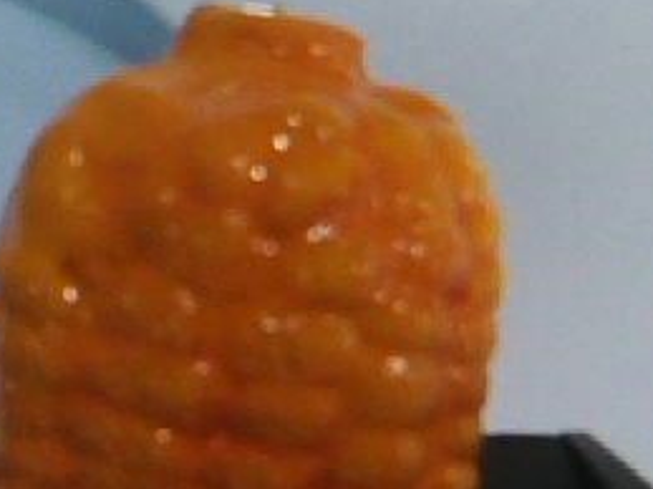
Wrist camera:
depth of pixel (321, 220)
9.2 cm.

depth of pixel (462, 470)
10.2 cm.

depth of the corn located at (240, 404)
9.2 cm.

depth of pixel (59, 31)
21.4 cm.

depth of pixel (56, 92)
21.4 cm.

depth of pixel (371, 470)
9.5 cm.

